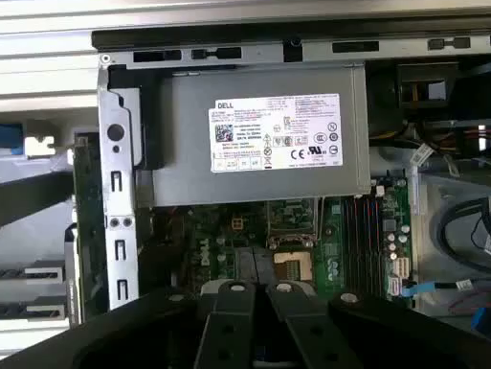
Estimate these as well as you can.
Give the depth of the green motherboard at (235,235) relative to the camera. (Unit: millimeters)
About 367 mm from the camera.
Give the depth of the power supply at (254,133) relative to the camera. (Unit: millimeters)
About 224 mm from the camera.
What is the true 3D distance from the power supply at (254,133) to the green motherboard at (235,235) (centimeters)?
roughly 17.1 cm
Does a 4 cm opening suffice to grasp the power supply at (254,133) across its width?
Nope.
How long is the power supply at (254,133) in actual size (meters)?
0.121 m end to end.
